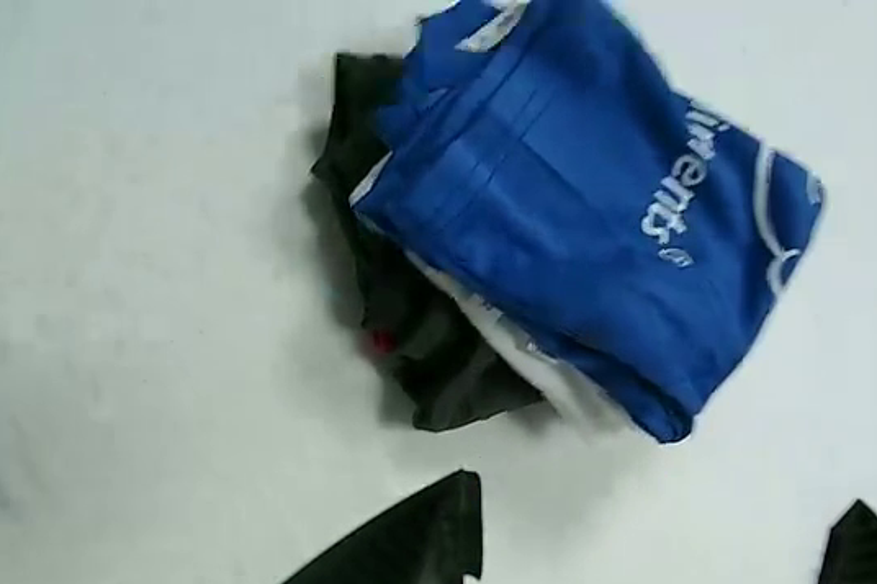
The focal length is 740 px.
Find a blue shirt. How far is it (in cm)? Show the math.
Pixel: (598, 213)
Opposite edges: (405, 59), (751, 346)
Apparent span = √((751 − 405)² + (346 − 59)²) = 450 px
Real span ≈ 18.1 cm
Distance from the camera = focal length × real span ÷ apparent span = 740 × 18.1 ÷ 450 = 29.8 cm
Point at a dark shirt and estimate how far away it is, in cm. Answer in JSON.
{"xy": [393, 313], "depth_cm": 30.1}
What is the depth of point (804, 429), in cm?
37.7
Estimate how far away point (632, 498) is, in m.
0.343
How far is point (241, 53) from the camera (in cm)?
34.6
